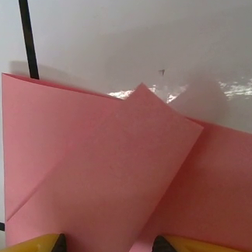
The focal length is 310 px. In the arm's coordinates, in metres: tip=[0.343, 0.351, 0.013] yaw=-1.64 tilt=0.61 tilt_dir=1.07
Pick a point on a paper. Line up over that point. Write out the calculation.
Paper: pixel (93, 170)
Where the gripper would land: (117, 245)
Gap right in the image: about -0.008 m
Gap up in the image: about 0.024 m
Image right, in the arm's axes = (cos(yaw), sin(yaw)) = (cos(-1.64), sin(-1.64)) = (-0.069, -0.998)
Image up, in the arm's axes = (-sin(yaw), cos(yaw)) = (0.998, -0.069)
Move = gap right * image right + gap up * image up = -0.008 * (-0.069, -0.998) + 0.024 * (0.998, -0.069) = (0.025, 0.006) m
New position = tip + move = (0.343, 0.351) + (0.025, 0.006) = (0.368, 0.357) m
Distance to move = sqrt(0.025^2 + 0.006^2) = 0.026 m
Already lined up (within 0.02 m)? 0.026 >= 0.02, so no
